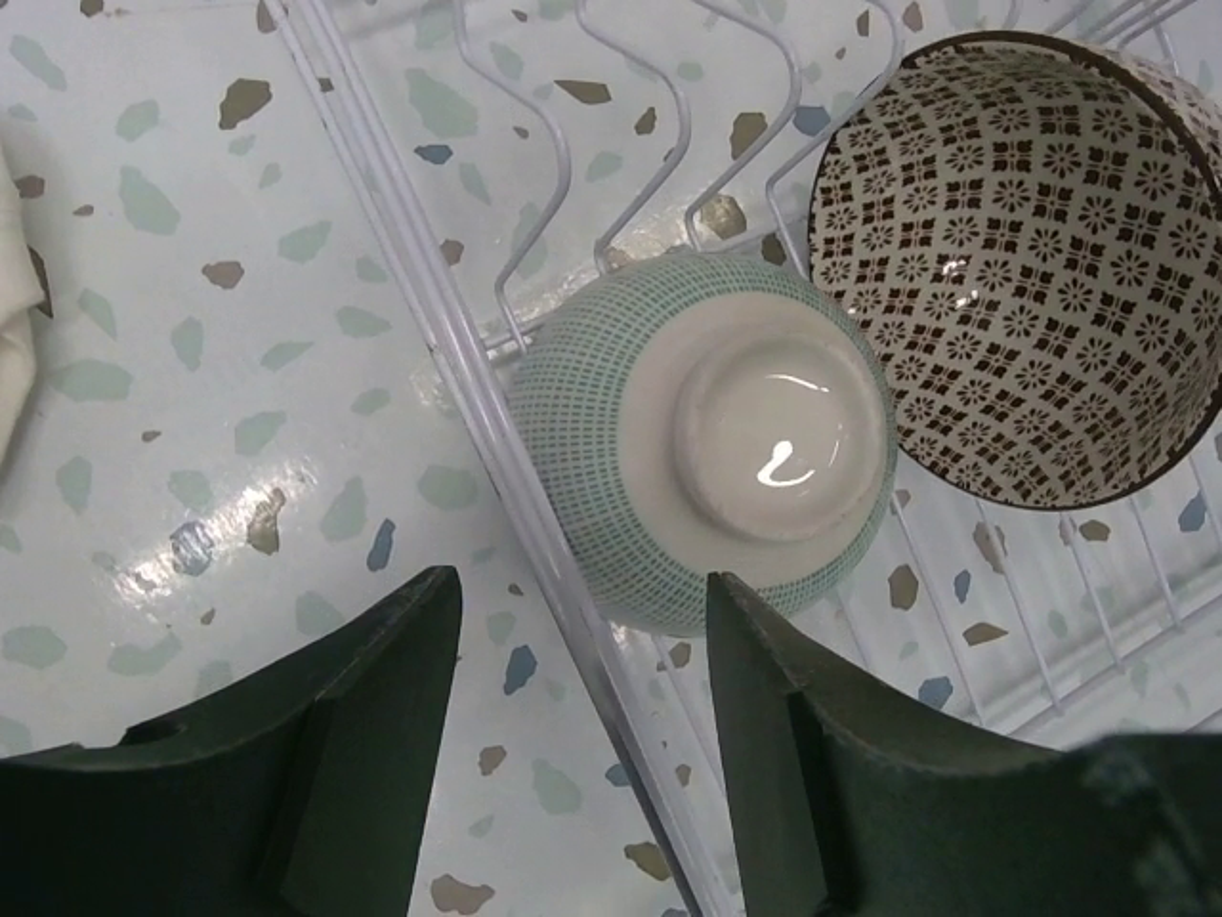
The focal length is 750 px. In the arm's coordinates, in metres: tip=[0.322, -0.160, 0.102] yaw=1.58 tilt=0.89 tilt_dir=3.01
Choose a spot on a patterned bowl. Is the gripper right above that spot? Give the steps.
Patterned bowl: pixel (701, 405)
Spot straight below the gripper: (544, 551)
Offset right in the image ≈ 0.024 m
Offset up in the image ≈ 0.037 m
Image right, in the arm's axes = (cos(yaw), sin(yaw)) = (cos(1.58), sin(1.58)) = (-0.009, 1.000)
Image up, in the arm's axes = (-sin(yaw), cos(yaw)) = (-1.000, -0.009)
Move = offset right × image right + offset up × image up = 0.024 × (-0.009, 1.000) + 0.037 × (-1.000, -0.009) = (-0.037, 0.024) m
New position = tip + move = (0.322, -0.160) + (-0.037, 0.024) = (0.285, -0.136) m
Distance to move = √((-0.037)² + 0.024²) = 0.044 m
Lined up (within 0.02 m)? 0.044 ≥ 0.02, so no
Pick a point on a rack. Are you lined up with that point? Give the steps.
Rack: pixel (1054, 682)
Spot straight below the gripper: (544, 551)
Offset right in the image ≈ 0.193 m
Offset up in the image ≈ -0.053 m
Image right, in the arm's axes = (cos(yaw), sin(yaw)) = (cos(1.58), sin(1.58)) = (-0.009, 1.000)
Image up, in the arm's axes = (-sin(yaw), cos(yaw)) = (-1.000, -0.009)
Move = offset right × image right + offset up × image up = 0.193 × (-0.009, 1.000) + (-0.053) × (-1.000, -0.009) = (0.051, 0.193) m
New position = tip + move = (0.322, -0.160) + (0.051, 0.193) = (0.373, 0.033) m
Distance to move = √(0.051² + 0.193²) = 0.200 m
Lined up (within 0.02 m)? 0.200 ≥ 0.02, so no
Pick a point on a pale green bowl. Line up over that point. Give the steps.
Pale green bowl: pixel (566, 392)
Spot straight below the gripper: (544, 551)
Offset right in the image ≈ -0.001 m
Offset up in the image ≈ 0.043 m
Image right, in the arm's axes = (cos(yaw), sin(yaw)) = (cos(1.58), sin(1.58)) = (-0.009, 1.000)
Image up, in the arm's axes = (-sin(yaw), cos(yaw)) = (-1.000, -0.009)
Move = offset right × image right + offset up × image up = -0.001 × (-0.009, 1.000) + 0.043 × (-1.000, -0.009) = (-0.043, -0.001) m
New position = tip + move = (0.322, -0.160) + (-0.043, -0.001) = (0.279, -0.161) m
Distance to move = √((-0.043)² + (-0.001)²) = 0.043 m
Lined up already (within 0.02 m)? 0.043 ≥ 0.02, so no
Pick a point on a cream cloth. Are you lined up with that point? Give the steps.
Cream cloth: pixel (20, 281)
Spot straight below the gripper: (544, 551)
Offset right in the image ≈ -0.140 m
Offset up in the image ≈ 0.074 m
Image right, in the arm's axes = (cos(yaw), sin(yaw)) = (cos(1.58), sin(1.58)) = (-0.009, 1.000)
Image up, in the arm's axes = (-sin(yaw), cos(yaw)) = (-1.000, -0.009)
Move = offset right × image right + offset up × image up = -0.140 × (-0.009, 1.000) + 0.074 × (-1.000, -0.009) = (-0.073, -0.141) m
New position = tip + move = (0.322, -0.160) + (-0.073, -0.141) = (0.249, -0.301) m
Distance to move = √((-0.073)² + (-0.141)²) = 0.159 m
Lined up (within 0.02 m)? 0.159 ≥ 0.02, so no
